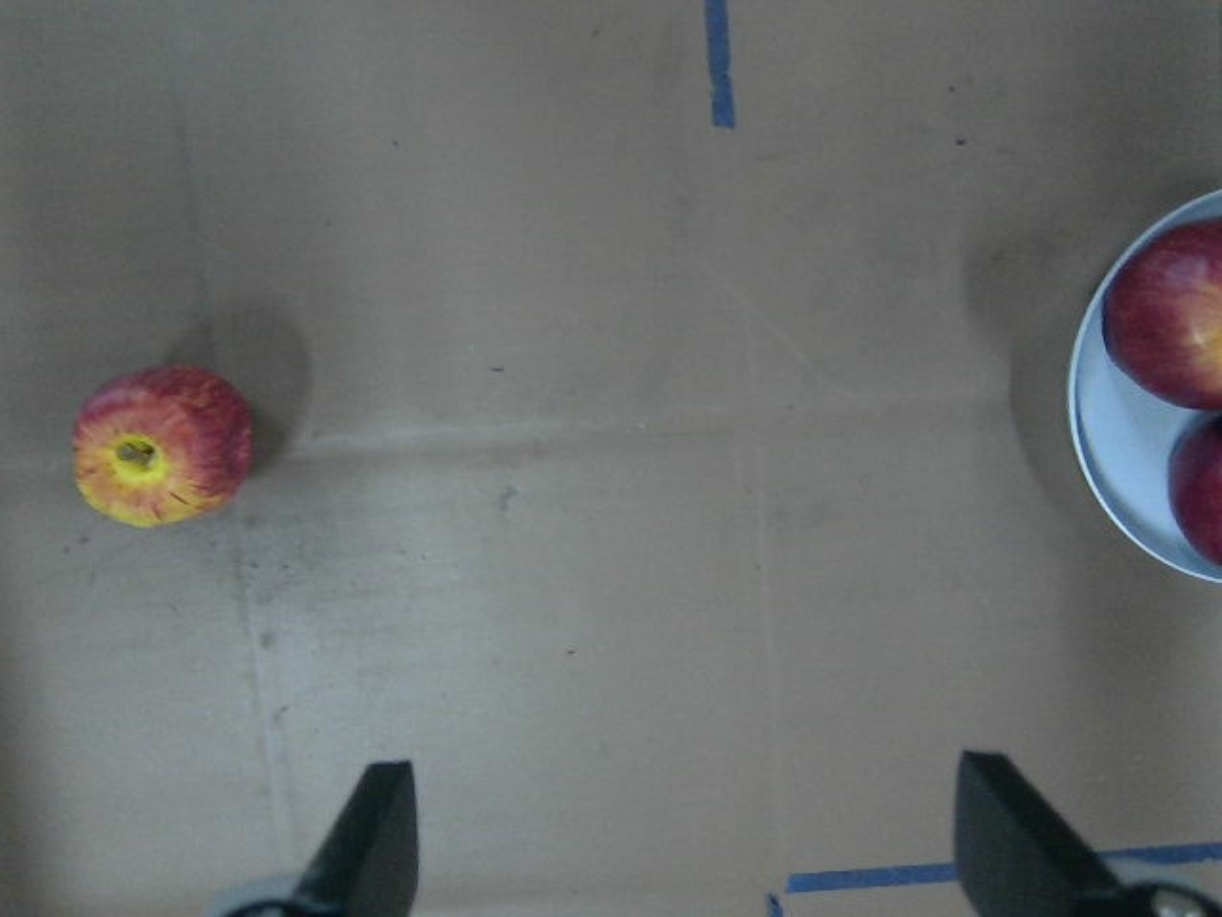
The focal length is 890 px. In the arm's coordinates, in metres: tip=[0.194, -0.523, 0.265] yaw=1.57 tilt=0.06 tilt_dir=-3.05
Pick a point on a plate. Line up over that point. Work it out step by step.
Plate: at (1127, 430)
Where the gripper would land: (645, 552)
Error right in the image ≈ 0.231 m
Error up in the image ≈ 0.053 m
Image right, in the arm's axes = (cos(yaw), sin(yaw)) = (cos(1.57), sin(1.57)) = (0.001, 1.000)
Image up, in the arm's axes = (-sin(yaw), cos(yaw)) = (-1.000, 0.001)
Move = error right * image right + error up * image up = 0.231 * (0.001, 1.000) + 0.053 * (-1.000, 0.001) = (-0.053, 0.231) m
Target = tip + move = (0.194, -0.523) + (-0.053, 0.231) = (0.141, -0.292) m
Length of the move = sqrt((-0.053)^2 + 0.231^2) = 0.237 m
Lined up already (within 0.02 m)? 0.237 >= 0.02, so no
